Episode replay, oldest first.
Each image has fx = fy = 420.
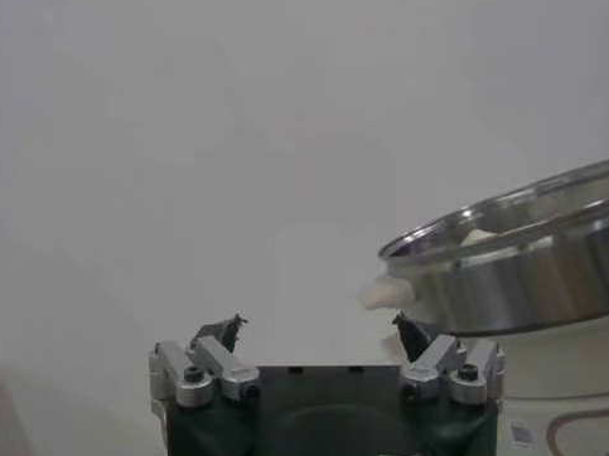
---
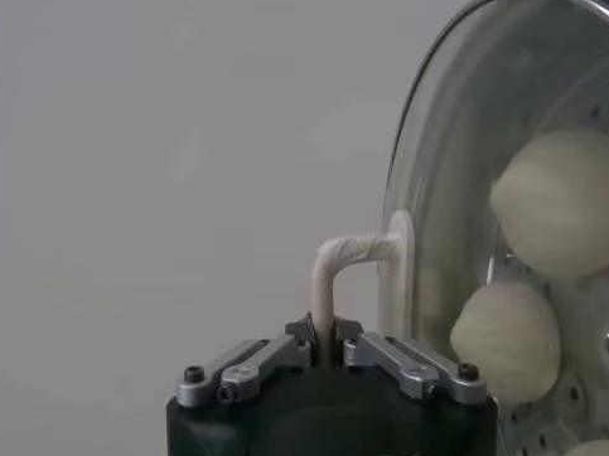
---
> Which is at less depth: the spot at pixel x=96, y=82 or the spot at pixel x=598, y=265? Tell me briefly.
Looks like the spot at pixel x=598, y=265.
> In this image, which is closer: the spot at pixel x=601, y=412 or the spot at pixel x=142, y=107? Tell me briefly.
The spot at pixel x=601, y=412 is closest.
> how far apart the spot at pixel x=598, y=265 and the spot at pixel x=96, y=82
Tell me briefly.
Straight line: 54.1 centimetres.
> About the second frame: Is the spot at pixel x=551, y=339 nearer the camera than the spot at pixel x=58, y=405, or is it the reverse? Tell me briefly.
The spot at pixel x=551, y=339 is nearer.
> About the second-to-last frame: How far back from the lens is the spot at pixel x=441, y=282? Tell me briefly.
Maybe 32.2 centimetres.
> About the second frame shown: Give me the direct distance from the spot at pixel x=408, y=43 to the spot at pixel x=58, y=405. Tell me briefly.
Around 60.6 centimetres.
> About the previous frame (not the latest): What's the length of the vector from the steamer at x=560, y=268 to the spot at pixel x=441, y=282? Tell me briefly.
Approximately 8.0 centimetres.
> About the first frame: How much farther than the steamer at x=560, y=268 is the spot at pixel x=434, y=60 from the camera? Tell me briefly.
The gap is 44.8 centimetres.
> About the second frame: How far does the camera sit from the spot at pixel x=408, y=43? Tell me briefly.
Somewhere near 52.9 centimetres.
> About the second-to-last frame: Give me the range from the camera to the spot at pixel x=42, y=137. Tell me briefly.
I'd say 62.1 centimetres.
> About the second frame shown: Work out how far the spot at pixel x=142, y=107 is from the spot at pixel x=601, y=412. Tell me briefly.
I'd say 51.9 centimetres.
